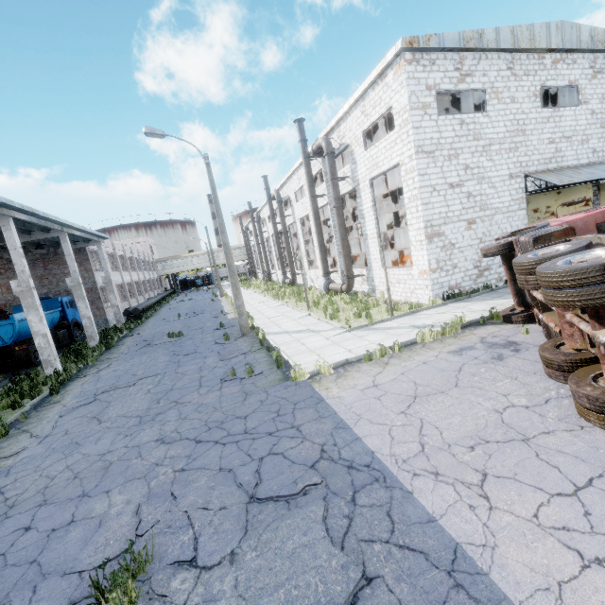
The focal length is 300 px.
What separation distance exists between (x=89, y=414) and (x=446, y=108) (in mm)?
24109

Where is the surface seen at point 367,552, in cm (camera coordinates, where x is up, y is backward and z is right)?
(-296, -359, 77)

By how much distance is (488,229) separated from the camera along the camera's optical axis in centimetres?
1508

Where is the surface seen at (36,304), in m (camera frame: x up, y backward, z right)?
(-0.11, -14.66, -12.89)

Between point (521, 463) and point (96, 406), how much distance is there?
1124 centimetres

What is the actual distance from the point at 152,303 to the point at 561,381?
40566 mm

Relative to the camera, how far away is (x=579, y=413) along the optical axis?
515cm

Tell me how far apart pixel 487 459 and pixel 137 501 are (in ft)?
18.8

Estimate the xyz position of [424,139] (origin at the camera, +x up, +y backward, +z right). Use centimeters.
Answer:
(727, -1349, 546)

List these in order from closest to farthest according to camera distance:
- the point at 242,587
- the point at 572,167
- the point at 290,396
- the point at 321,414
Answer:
the point at 242,587 → the point at 321,414 → the point at 290,396 → the point at 572,167

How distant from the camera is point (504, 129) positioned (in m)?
14.8

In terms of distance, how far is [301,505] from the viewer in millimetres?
4402

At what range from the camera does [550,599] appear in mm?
2836

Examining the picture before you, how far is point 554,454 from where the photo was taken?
4.48 meters

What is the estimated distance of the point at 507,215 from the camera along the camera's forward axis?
15359 millimetres

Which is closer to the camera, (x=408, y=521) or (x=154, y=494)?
(x=408, y=521)

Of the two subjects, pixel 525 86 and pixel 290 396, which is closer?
pixel 290 396

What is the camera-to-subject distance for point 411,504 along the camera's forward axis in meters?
4.11

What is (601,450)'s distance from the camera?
4387 mm

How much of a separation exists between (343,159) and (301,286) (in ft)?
40.7

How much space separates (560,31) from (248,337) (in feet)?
70.6

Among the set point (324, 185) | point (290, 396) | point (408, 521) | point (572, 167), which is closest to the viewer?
point (408, 521)

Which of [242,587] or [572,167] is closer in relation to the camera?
[242,587]
